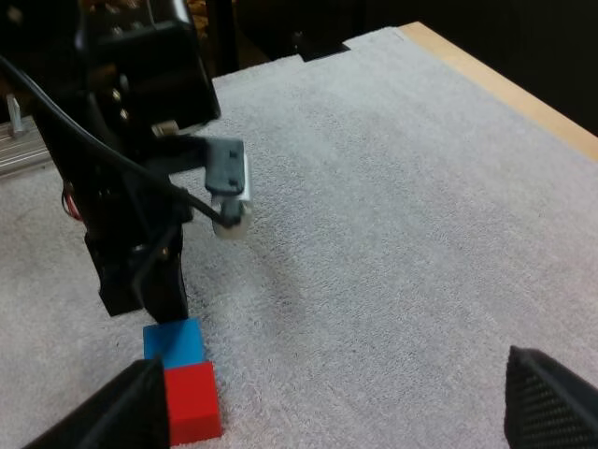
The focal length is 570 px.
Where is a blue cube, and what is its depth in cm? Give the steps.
Location: (175, 340)
Edges: (144, 350), (202, 339)
Apparent size = √((202 − 144)² + (350 − 339)²) = 59 px
Actual size ≈ 4.1 cm
Distance = focal length × actual size ÷ apparent size = 570 × 4.1 ÷ 59 = 39.6 cm
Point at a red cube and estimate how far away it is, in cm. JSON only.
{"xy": [192, 395], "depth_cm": 38.3}
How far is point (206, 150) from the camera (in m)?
0.34
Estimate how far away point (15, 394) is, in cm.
42.7
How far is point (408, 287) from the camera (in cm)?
50.0
